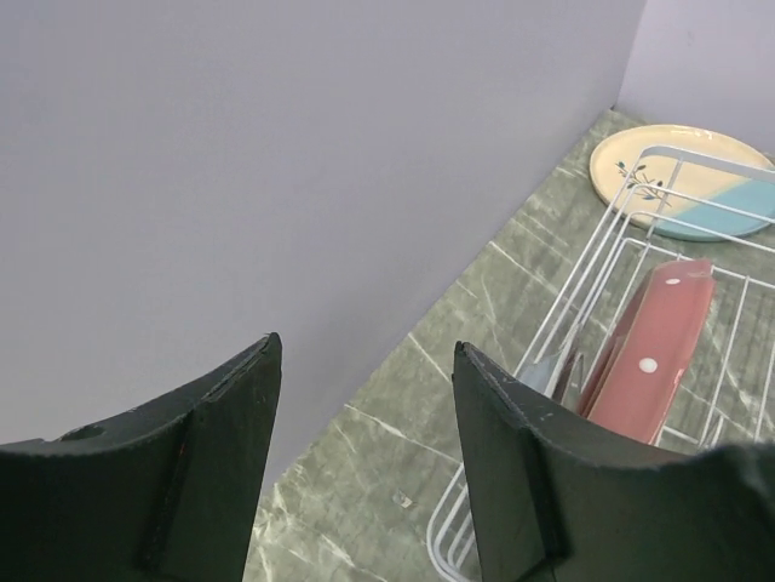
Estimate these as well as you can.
Question: which way from the dish rack @ (722, 405) is the gripper in the image, left or right?
Answer: Left.

Question: Quick check: is the end effector to the left of the pink dotted plate @ (644, 360)?
Answer: Yes.

Question: Would the fingertips move past the pink dotted plate @ (644, 360) with the gripper advancing 68 mm?
Answer: Yes.

Question: The pink dotted plate @ (644, 360) stays put while the dish rack @ (722, 405) is moved to it. Is that move closer to the camera or farther from the camera?
Answer: Closer.

